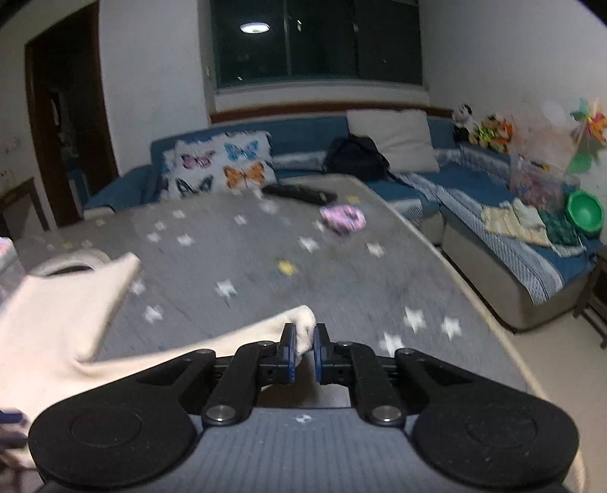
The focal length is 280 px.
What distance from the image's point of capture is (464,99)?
1.791 metres

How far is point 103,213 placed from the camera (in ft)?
3.700

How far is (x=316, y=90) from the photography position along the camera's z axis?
6.987ft

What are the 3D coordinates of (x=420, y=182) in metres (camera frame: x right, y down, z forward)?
(0.703, -0.484, 1.544)

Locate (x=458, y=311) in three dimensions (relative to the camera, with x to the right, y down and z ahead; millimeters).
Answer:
(157, 49, 251)

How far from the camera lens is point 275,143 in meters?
1.695

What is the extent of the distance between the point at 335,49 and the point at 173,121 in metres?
1.654

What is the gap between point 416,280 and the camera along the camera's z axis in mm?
299

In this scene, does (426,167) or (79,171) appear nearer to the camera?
(426,167)

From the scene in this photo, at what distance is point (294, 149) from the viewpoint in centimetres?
173.7

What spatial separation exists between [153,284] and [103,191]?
1399mm

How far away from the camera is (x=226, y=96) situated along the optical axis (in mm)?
2016

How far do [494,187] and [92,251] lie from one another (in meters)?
1.924

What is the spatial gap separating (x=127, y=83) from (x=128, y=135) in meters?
0.409

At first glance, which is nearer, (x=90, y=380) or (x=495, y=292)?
(x=90, y=380)

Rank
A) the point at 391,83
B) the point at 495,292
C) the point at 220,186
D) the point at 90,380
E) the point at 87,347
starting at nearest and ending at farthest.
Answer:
the point at 90,380 < the point at 87,347 < the point at 495,292 < the point at 220,186 < the point at 391,83

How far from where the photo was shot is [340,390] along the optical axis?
0.196 meters
